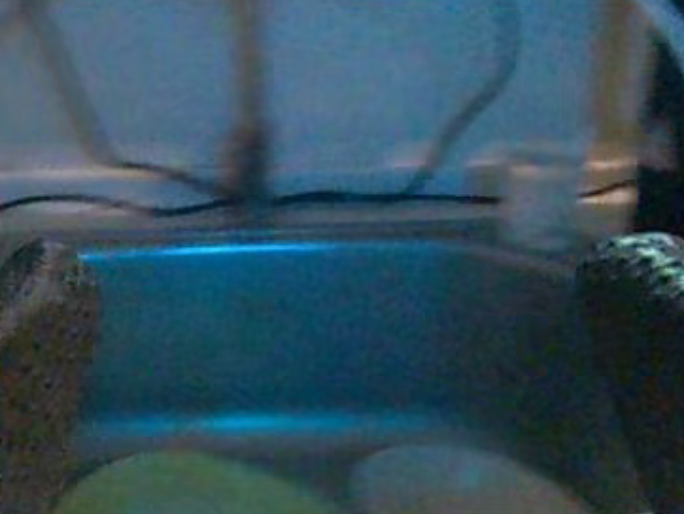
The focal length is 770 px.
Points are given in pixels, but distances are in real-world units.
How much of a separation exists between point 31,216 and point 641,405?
0.622 metres

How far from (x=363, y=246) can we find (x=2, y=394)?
55.3 centimetres

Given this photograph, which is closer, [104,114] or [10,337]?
[10,337]

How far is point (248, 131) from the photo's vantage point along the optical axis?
25.29 inches

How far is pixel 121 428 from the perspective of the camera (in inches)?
23.73

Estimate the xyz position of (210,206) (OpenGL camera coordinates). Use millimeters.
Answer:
(-116, 44, -662)

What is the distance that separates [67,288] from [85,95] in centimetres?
57.6

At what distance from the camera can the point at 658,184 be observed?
60.3 centimetres

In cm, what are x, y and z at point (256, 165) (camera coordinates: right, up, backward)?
(-7.5, 7.9, -65.1)

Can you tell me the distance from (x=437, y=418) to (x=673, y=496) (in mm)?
579

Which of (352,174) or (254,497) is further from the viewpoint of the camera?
(352,174)

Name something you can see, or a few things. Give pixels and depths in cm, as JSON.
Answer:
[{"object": "green dish", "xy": [191, 509], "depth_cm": 53.3}]

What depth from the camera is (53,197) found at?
0.645 m

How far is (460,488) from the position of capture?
0.563m

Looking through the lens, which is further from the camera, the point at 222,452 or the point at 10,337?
the point at 222,452

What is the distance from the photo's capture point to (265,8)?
1.970ft

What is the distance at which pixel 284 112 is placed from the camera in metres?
0.671

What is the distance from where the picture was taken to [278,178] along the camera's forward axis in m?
0.690
